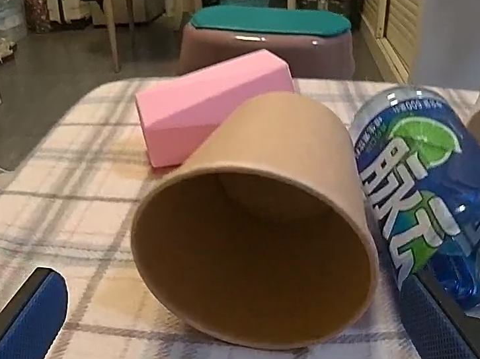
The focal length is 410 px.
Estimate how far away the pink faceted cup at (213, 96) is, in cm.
25.9
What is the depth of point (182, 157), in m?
0.261
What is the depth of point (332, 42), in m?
0.686
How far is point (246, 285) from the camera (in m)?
0.177
